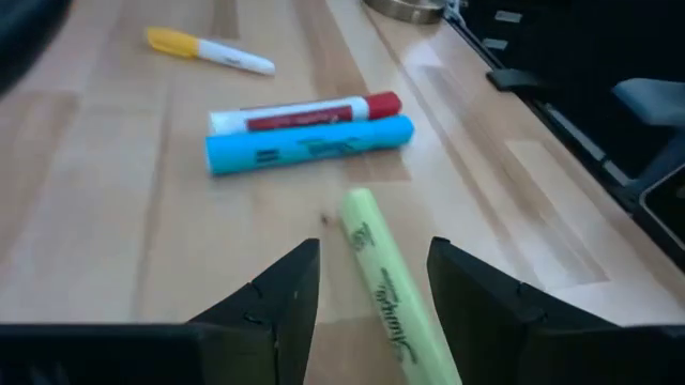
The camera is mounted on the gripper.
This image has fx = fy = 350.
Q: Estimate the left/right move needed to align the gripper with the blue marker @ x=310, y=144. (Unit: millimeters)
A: 28 to the left
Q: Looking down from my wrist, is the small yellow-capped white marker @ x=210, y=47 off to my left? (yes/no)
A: yes
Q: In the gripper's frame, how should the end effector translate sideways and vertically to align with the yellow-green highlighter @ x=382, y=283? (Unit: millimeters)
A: 4 to the right / 22 down
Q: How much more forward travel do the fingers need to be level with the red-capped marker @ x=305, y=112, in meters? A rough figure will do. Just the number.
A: 0.10
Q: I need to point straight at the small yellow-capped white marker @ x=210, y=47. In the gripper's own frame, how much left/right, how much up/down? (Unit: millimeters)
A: 101 to the left / 70 up
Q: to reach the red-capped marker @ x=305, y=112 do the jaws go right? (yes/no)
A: no
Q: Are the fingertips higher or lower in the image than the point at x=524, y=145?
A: lower
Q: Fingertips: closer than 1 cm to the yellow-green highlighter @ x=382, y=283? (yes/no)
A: no
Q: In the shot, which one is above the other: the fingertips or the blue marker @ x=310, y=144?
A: the blue marker @ x=310, y=144
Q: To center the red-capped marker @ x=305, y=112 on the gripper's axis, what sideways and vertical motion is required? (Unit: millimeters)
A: 32 to the left / 33 up
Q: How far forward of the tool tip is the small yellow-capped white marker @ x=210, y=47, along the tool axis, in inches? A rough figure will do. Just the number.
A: 6
